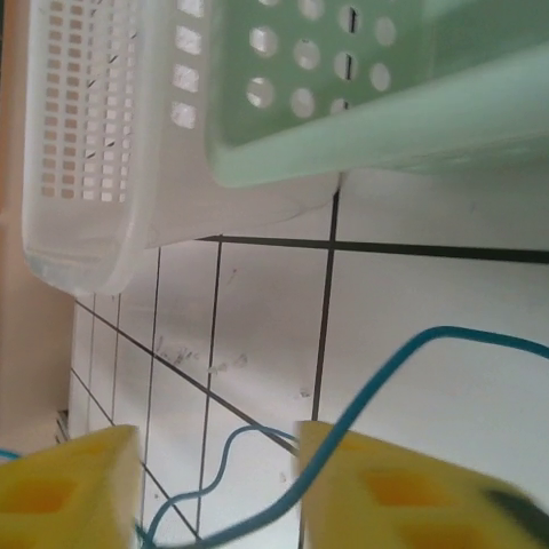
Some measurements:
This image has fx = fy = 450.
Prompt: How should the jaws travel relative to themselves to get to the teal basket located at (428, 86)? I need it in centimeters. Number only. Use signs: + is right and up and forward.
Response: 3.2, 6.8, 0.7

Prompt: Along the approach vector, what's the offset from the TCP to the white basket located at (82, 231)? I need it in centimeters. Number only.
Response: 24.5

Prompt: Is the white basket located at (82, 231) left or right of the robot hand?
Response: left

